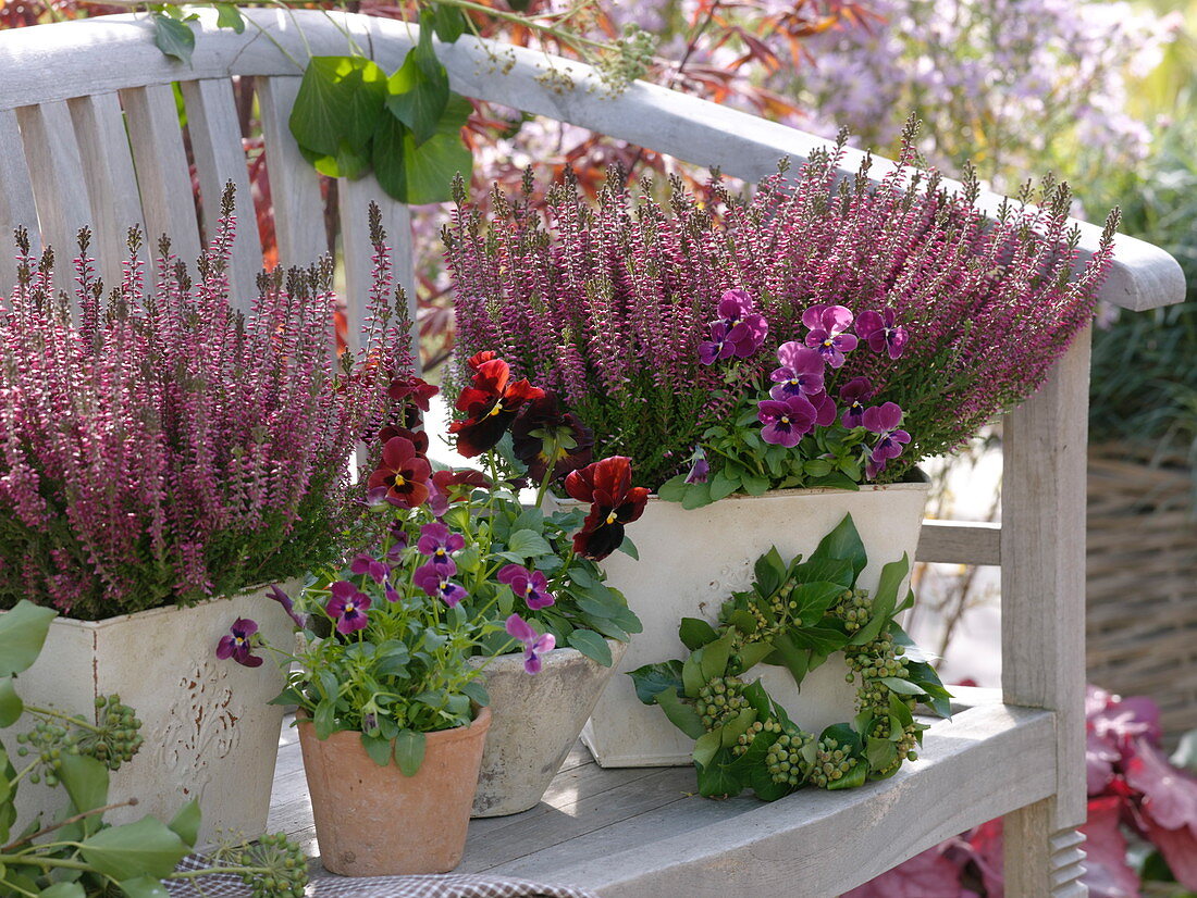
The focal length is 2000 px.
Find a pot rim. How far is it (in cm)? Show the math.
Location: (430, 738)
Endpoints: (296, 728), (490, 726)
Size in the image = √((490 - 296)² + (728 - 726)²) = 194 px
True size ≈ 11.7 cm
Distance = focal length · true size / size in the image = 2000 · 11.7 / 194 = 120.6 cm
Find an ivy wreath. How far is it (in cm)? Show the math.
Location: (800, 645)
Endpoints: (687, 733), (912, 603)
Size in the image = √((912 - 687)² + (733 - 603)²) = 260 px
True size ≈ 17.7 cm
Distance = focal length · true size / size in the image = 2000 · 17.7 / 260 = 136.2 cm
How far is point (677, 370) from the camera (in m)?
1.327
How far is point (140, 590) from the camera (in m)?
1.168
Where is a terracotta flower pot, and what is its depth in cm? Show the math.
Location: (393, 801)
Endpoints: (313, 815), (477, 785)
Size in the image = √((477 - 313)² + (815 - 785)²) = 167 px
True size ≈ 10.1 cm
Distance = focal length · true size / size in the image = 2000 · 10.1 / 167 = 121.0 cm
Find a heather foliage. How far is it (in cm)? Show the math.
Location: (789, 260)
Endpoints: (458, 302), (1100, 278)
Size in the image = √((1100 - 458)² + (302 - 278)²) = 642 px
True size ≈ 44.3 cm
Distance = focal length · true size / size in the image = 2000 · 44.3 / 642 = 138.0 cm
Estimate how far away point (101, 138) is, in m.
1.448
